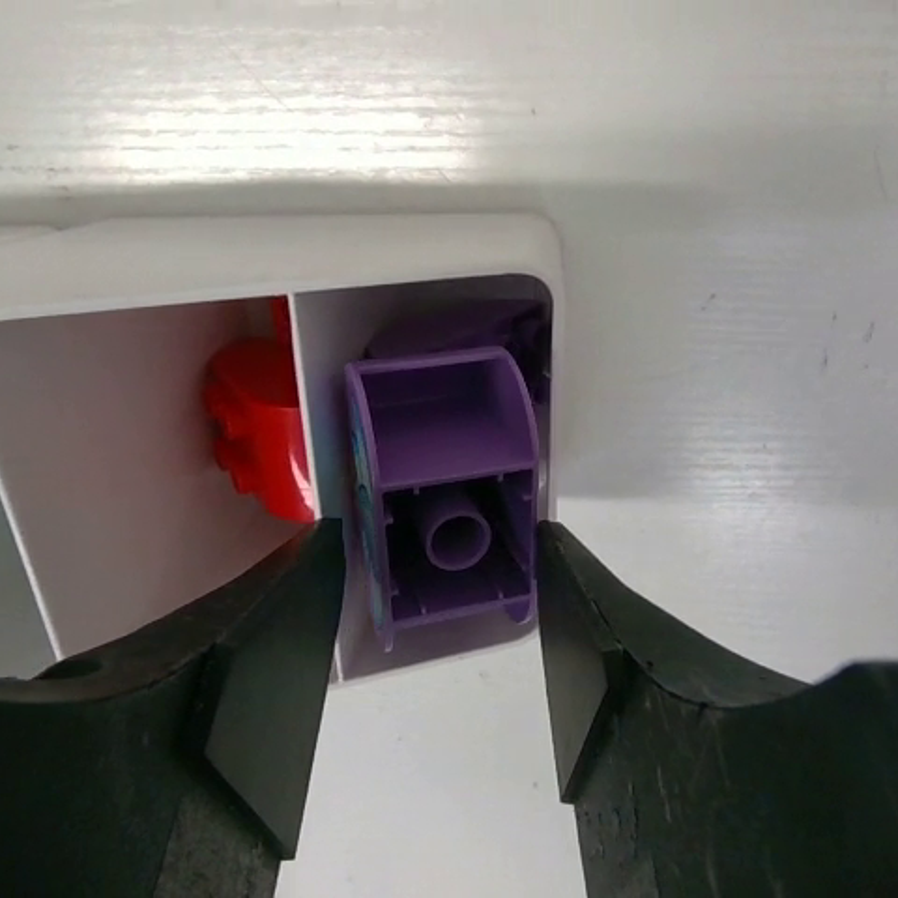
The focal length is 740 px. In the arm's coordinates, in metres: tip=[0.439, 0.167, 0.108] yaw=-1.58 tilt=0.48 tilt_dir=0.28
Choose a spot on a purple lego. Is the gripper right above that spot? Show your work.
Purple lego: at (442, 425)
Going straight down, the gripper lands at: (436, 537)
Offset right in the picture ≈ 0.000 m
Offset up in the picture ≈ 0.022 m
Picture right, in the arm's axes = (cos(yaw), sin(yaw)) = (cos(-1.58), sin(-1.58)) = (-0.009, -1.000)
Picture up, in the arm's axes = (-sin(yaw), cos(yaw)) = (1.000, -0.009)
Move = offset right × picture right + offset up × picture up = 0.000 × (-0.009, -1.000) + 0.022 × (1.000, -0.009) = (0.022, 0.000) m
Goal = tip + move = (0.439, 0.167) + (0.022, 0.000) = (0.461, 0.167) m
Length of the move = √(0.022² + 0.000²) = 0.022 m
Lined up (within 0.02 m)? 0.022 ≥ 0.02, so no
